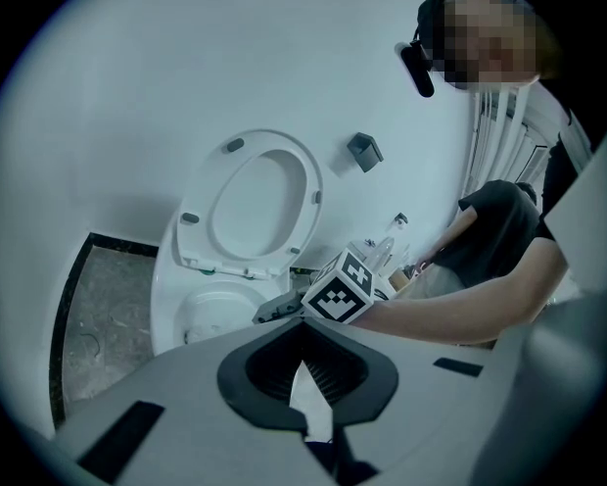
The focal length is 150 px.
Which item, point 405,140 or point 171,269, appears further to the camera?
point 405,140

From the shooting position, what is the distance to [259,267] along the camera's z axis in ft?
1.559

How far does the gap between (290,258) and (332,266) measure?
330 millimetres

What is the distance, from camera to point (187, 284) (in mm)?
321

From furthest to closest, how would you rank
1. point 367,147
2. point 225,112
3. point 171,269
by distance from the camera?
point 367,147, point 225,112, point 171,269

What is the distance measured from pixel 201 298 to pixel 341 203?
91.6 centimetres

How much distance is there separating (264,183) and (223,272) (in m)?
0.292

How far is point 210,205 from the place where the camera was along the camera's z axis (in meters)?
0.302

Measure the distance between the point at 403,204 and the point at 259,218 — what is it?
145.0cm

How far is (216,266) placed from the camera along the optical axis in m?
0.381

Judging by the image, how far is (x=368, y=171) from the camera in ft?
2.813

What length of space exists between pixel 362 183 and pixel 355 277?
2.996 ft

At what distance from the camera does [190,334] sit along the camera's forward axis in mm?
322

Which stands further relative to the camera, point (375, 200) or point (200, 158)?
point (375, 200)

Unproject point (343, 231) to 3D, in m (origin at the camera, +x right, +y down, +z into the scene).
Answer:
(0.325, -0.092, 1.186)

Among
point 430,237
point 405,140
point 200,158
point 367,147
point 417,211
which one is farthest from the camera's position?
point 430,237

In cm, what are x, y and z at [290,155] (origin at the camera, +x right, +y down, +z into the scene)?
(-3.3, -22.2, 34.0)

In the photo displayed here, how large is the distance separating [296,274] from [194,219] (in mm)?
1135

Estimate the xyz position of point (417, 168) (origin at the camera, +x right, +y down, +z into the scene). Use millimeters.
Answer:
(978, -638, 1007)

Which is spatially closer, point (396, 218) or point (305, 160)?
point (305, 160)

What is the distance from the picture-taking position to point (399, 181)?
1.035 metres

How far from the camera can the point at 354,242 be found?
112.0 cm

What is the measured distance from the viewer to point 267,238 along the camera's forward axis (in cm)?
45.9
